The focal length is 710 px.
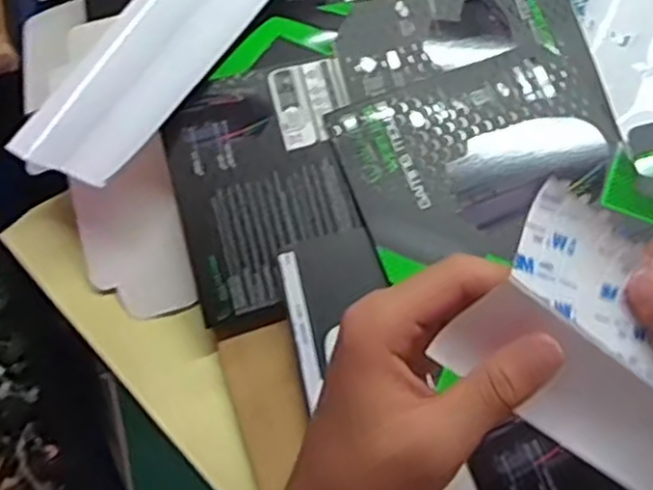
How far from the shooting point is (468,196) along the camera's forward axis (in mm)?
457

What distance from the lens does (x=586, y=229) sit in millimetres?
280

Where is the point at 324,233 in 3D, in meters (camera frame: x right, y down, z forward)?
(0.000, -0.008, 0.468)

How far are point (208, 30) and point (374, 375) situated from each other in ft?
1.027

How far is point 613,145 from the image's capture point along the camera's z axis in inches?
17.99

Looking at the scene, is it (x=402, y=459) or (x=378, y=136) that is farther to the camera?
(x=378, y=136)

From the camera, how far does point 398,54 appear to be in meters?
0.483

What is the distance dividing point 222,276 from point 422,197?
0.134 metres

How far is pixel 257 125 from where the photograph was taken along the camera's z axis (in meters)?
0.480

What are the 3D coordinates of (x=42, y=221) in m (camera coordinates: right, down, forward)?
(-0.187, -0.019, 0.527)

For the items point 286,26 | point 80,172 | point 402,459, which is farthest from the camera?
point 286,26

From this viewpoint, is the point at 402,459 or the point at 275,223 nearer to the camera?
the point at 402,459

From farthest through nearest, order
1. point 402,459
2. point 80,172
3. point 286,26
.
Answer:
point 286,26 > point 80,172 > point 402,459

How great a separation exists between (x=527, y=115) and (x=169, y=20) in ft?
0.840

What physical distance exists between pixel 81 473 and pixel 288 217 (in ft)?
0.779

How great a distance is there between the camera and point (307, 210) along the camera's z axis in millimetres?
473

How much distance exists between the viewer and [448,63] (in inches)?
18.98

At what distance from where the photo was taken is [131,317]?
0.499 m

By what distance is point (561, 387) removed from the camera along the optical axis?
0.290 meters

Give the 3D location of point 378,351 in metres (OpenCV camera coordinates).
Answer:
(0.021, 0.040, 0.281)

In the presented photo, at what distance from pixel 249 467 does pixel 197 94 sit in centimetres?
23.5

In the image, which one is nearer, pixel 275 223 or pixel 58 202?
pixel 275 223

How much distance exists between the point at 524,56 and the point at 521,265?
26.5 cm
